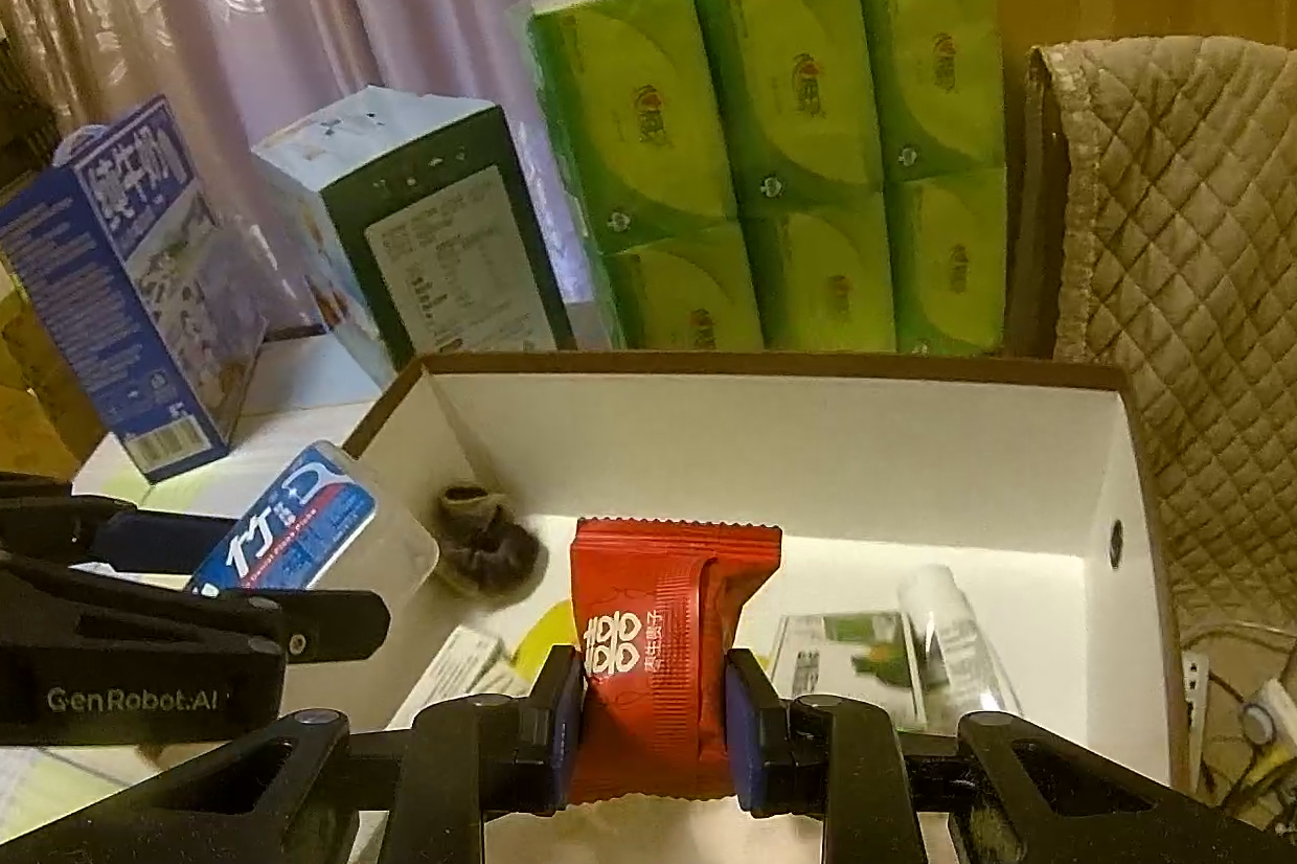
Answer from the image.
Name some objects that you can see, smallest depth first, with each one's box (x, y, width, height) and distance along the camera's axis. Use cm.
1. white storage box: [287, 353, 899, 430], 32.7 cm
2. dark brown object: [436, 483, 105, 116], 40.7 cm
3. green tissue pack: [885, 166, 122, 189], 42.1 cm
4. green tissue pack: [598, 222, 166, 129], 42.4 cm
5. green tissue pack: [742, 192, 155, 159], 42.7 cm
6. dark brown object: [1005, 52, 65, 307], 46.9 cm

